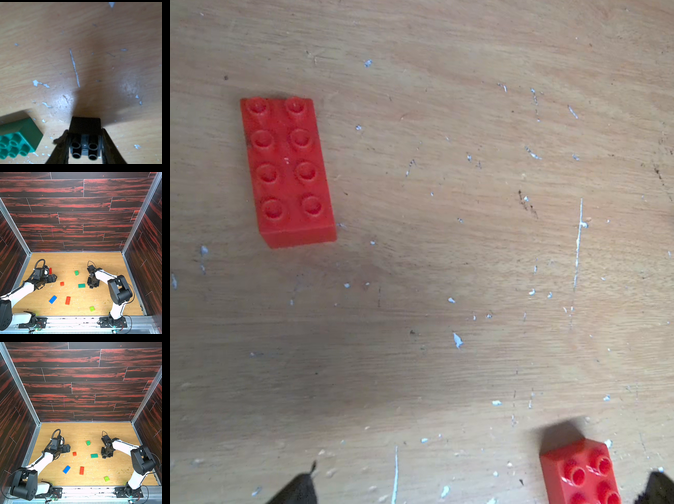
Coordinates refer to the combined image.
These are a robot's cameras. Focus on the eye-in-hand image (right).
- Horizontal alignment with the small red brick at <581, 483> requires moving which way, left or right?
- right
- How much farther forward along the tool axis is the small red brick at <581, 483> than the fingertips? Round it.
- 5 centimeters
